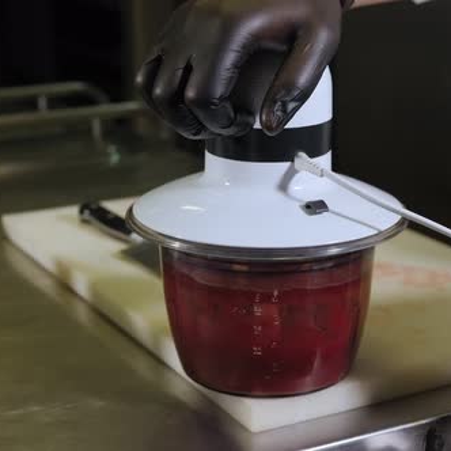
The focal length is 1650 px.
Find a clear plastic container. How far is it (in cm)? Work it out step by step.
Location: (268, 321)
Edges: (170, 321), (363, 321)
Size in pixels = 363 − 170 = 193 px
Real size ≈ 12.7 cm
Distance from the camera = focal length × real size ÷ size in pixels = 1650 × 12.7 ÷ 193 = 108.6 cm
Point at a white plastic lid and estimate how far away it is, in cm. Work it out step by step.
Location: (261, 213)
Edges: (131, 208), (402, 222)
Size in pixels = √((402 − 131)² + (222 − 208)²) = 271 px
Real size ≈ 17.6 cm
Distance from the camera = focal length × real size ÷ size in pixels = 1650 × 17.6 ÷ 271 = 107.2 cm
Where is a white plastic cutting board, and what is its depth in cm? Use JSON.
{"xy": [398, 338], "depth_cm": 120.1}
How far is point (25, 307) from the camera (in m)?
1.319
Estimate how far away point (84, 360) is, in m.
1.207
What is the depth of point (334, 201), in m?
1.081
